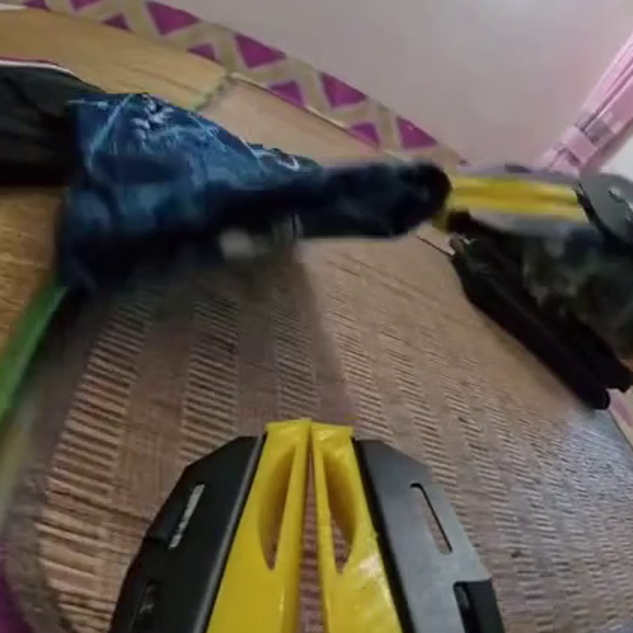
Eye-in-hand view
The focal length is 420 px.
<question>The point at (95, 333) — depth? Tell me briefly.</question>
<answer>Looks like 29.7 cm.</answer>
<question>How far does the camera sit from the point at (250, 49)? Tell me briefly.</question>
<answer>204.8 cm from the camera.</answer>
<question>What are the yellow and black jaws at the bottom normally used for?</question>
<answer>Gripping and holding objects</answer>
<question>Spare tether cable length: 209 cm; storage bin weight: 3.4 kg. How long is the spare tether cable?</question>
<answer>The spare tether cable is 209 cm long.</answer>
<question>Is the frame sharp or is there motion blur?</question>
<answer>Noticeable motion blur, especially on the cloth</answer>
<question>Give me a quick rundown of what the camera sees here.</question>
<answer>A yellow and black gripper points out over a brown woven mat. A dark blue patterned cloth is stretched across the view, with another yellow-tipped gripper at its right end. Behind that are a pale wall with a purple and tan patterned band along its base and some pink fabric at the right.</answer>
<question>Say the depth of the woven mat at (311, 379). Tell me briefly.</question>
<answer>Its depth is about 39.6 cm.</answer>
